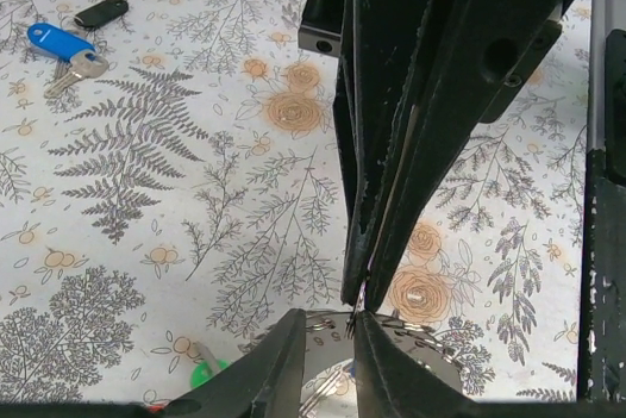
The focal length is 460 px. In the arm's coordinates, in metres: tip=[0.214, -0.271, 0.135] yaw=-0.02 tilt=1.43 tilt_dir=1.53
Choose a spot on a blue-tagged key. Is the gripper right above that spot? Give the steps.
Blue-tagged key: pixel (45, 36)
Spot straight below the gripper: (302, 409)
Gap right in the picture ≈ -0.205 m
Gap up in the picture ≈ 0.260 m
Picture right, in the arm's axes = (cos(yaw), sin(yaw)) = (cos(-0.02), sin(-0.02)) = (1.000, -0.020)
Picture up, in the arm's axes = (-sin(yaw), cos(yaw)) = (0.020, 1.000)
Move = gap right * picture right + gap up * picture up = -0.205 * (1.000, -0.020) + 0.260 * (0.020, 1.000) = (-0.200, 0.264) m
New position = tip + move = (0.214, -0.271) + (-0.200, 0.264) = (0.014, -0.007) m
Distance to move = sqrt((-0.200)^2 + 0.264^2) = 0.331 m
Lined up (within 0.02 m)? 0.331 >= 0.02, so no
